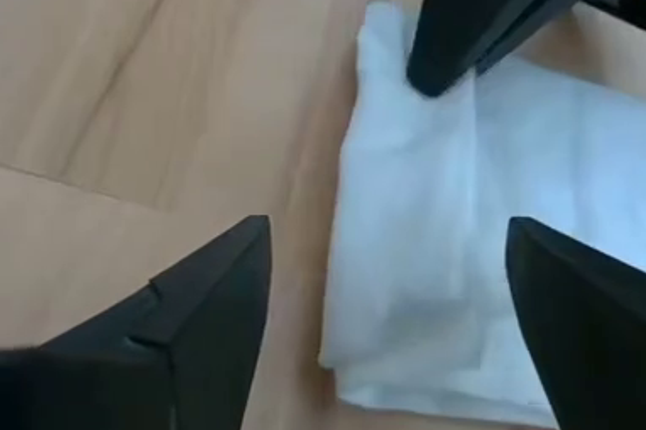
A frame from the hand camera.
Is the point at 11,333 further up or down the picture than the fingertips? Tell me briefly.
In the picture, the point at 11,333 appears further down.
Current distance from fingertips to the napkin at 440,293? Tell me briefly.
Distance is 3.7 cm.
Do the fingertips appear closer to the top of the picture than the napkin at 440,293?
Yes.
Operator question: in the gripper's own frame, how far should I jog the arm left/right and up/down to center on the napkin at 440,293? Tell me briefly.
The gripper should go 1.5 cm right and 2.8 cm down.
